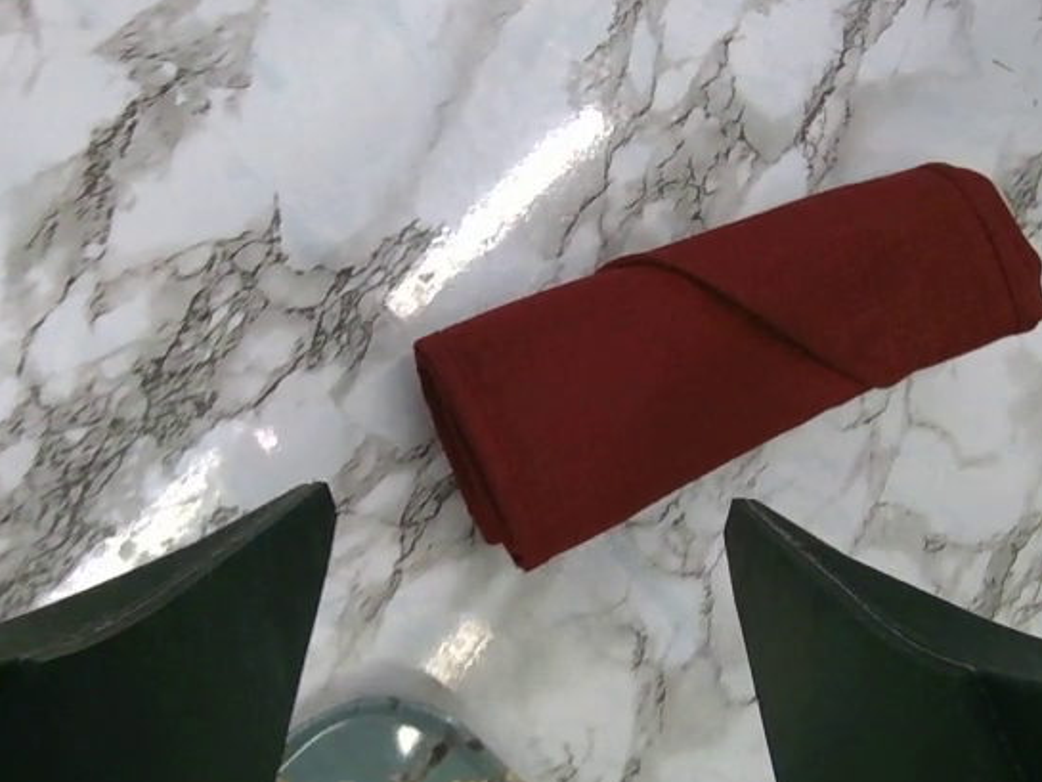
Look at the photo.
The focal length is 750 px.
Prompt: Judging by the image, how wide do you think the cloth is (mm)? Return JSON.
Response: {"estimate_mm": 81}

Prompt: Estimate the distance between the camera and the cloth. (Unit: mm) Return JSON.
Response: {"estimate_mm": 269}

